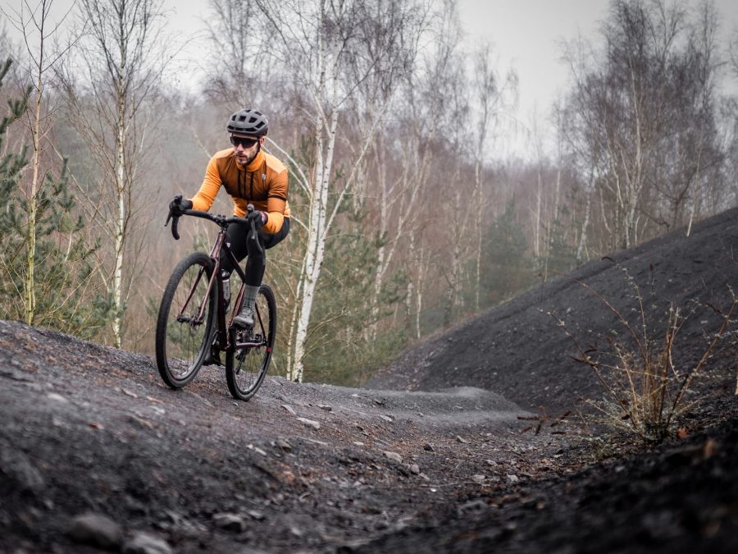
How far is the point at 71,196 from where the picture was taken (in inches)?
353

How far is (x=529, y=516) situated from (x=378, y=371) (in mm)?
17313

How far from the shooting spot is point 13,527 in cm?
235

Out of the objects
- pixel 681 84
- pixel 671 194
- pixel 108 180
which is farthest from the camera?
pixel 671 194

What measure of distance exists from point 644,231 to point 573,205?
9.56 meters

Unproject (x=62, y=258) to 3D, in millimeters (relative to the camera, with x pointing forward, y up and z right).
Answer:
(8887, 268, -4355)

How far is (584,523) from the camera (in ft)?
7.04

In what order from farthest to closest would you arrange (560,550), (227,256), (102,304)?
(102,304) > (227,256) > (560,550)

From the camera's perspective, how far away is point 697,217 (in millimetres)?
33139

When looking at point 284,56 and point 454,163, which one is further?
point 454,163

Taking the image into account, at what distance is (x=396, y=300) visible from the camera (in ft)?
59.1

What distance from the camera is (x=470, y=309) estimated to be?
99.2 feet

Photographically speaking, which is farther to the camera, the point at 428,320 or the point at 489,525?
the point at 428,320

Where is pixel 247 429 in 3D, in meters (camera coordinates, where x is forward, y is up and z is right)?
(4.56, -1.11, -0.89)

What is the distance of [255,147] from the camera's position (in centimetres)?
534

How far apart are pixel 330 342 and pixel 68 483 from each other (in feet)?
37.1

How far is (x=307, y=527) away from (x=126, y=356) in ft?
10.0

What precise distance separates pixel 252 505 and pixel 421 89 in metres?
21.3

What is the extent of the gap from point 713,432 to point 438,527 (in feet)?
7.00

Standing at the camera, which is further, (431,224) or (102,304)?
(431,224)

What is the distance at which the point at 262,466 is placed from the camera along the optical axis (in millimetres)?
3868

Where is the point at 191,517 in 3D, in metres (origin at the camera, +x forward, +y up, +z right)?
(3.01, -1.15, -0.85)

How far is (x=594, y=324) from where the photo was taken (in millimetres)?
14910
